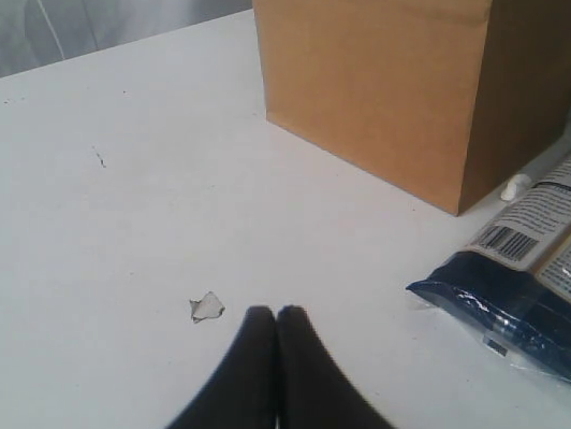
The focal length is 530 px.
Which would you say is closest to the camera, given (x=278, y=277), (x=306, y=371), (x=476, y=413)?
(x=306, y=371)

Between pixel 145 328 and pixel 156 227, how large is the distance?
93 millimetres

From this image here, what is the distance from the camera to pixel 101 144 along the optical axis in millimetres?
487

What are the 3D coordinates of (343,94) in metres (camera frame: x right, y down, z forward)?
(0.043, -0.088, 0.387)

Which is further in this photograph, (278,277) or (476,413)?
(278,277)

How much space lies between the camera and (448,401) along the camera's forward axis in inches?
10.29

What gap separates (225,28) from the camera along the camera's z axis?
69.4 cm

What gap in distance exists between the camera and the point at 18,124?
1.750 ft

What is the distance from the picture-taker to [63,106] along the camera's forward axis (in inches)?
21.81

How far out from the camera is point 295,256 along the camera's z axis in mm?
348

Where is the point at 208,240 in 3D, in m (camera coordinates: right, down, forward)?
(-0.054, 0.018, 0.369)

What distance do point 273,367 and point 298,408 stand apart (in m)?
0.013

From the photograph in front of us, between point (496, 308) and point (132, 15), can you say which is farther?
point (132, 15)

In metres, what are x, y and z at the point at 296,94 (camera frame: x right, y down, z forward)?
(0.009, -0.099, 0.434)

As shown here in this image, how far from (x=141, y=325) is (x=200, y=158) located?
0.180m

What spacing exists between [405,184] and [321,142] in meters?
0.088

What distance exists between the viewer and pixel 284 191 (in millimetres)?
404

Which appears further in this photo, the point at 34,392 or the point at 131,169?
the point at 131,169

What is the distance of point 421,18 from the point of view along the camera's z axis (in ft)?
0.987

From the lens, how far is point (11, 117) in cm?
54.6

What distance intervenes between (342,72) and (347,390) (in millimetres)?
320

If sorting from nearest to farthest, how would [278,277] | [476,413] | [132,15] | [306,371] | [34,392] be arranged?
1. [306,371]
2. [476,413]
3. [34,392]
4. [278,277]
5. [132,15]

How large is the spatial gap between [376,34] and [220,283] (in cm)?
18.4
